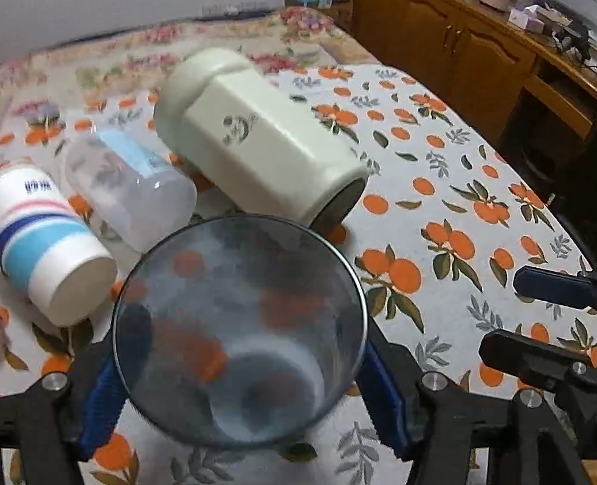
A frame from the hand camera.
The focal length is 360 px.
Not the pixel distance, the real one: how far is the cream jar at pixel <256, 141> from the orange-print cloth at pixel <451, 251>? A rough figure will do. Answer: Approximately 0.17 m.
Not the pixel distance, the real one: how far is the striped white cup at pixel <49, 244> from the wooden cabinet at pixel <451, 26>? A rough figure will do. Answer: Approximately 1.61 m.
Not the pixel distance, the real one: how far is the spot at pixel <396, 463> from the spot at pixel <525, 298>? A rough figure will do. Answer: Approximately 0.16 m.
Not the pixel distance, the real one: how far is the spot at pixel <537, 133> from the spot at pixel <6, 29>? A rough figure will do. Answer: Approximately 2.73 m.
